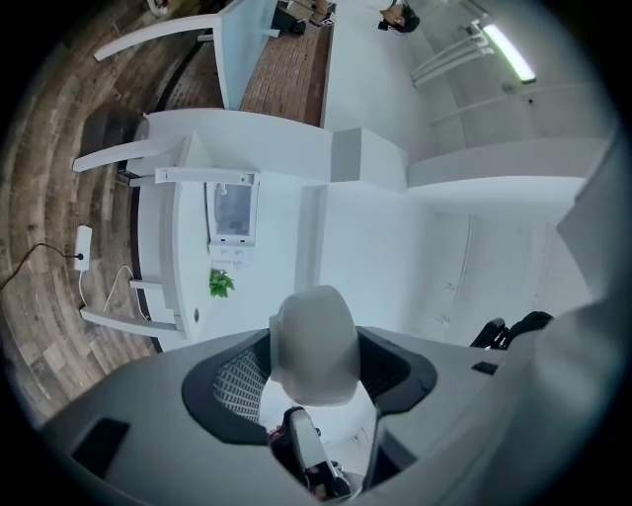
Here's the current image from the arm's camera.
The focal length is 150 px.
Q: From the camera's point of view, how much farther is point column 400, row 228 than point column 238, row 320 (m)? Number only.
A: 0.27
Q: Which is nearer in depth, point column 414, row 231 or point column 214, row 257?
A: point column 214, row 257
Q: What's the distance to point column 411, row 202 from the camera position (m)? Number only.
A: 1.33
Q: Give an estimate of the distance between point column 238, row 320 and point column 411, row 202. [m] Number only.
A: 1.94
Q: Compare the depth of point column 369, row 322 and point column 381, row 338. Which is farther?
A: point column 369, row 322
